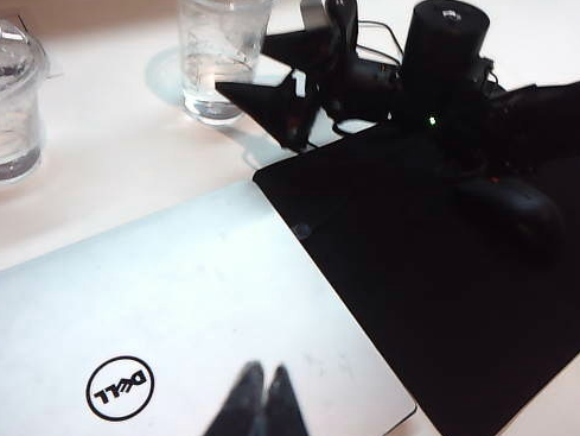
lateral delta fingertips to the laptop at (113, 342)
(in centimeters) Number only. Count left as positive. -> 13
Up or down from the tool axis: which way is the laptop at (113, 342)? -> down
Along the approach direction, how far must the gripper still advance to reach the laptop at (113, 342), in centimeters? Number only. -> 19
